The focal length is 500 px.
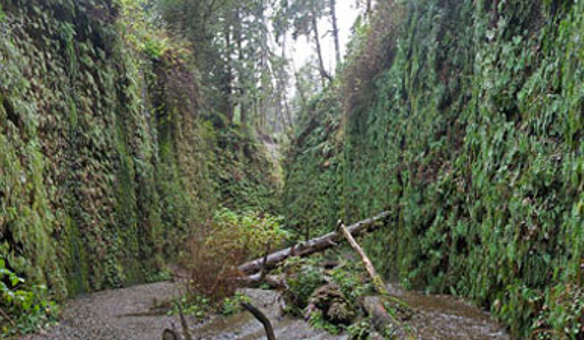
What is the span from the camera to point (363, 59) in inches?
506

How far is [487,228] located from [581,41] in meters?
2.59

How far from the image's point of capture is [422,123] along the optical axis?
917cm

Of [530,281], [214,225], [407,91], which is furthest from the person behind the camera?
[407,91]

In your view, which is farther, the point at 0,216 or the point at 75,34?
the point at 75,34

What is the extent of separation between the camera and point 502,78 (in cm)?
622

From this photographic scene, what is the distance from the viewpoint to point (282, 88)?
1200 inches

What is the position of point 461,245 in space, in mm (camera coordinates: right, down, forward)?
(2444, 1077, 7240)

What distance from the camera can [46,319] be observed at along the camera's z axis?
232 inches

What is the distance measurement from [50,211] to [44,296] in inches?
58.8

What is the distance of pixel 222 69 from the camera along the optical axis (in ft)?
63.2

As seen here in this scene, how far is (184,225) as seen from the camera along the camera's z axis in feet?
42.3

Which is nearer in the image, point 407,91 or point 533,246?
point 533,246

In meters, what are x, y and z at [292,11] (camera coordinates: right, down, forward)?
(0.00, -3.56, 11.06)

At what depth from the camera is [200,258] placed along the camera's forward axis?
7.35 metres

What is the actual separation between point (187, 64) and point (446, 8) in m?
8.53

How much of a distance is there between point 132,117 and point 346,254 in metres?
6.03

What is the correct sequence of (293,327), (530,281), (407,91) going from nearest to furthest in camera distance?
1. (530,281)
2. (293,327)
3. (407,91)

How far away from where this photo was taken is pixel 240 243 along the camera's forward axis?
26.0ft

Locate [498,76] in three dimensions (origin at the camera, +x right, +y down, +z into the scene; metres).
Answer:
(2.63, -1.20, 6.37)

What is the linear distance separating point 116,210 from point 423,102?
6.23 metres

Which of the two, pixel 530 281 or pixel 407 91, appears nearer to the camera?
pixel 530 281

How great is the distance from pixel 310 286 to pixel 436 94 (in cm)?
402
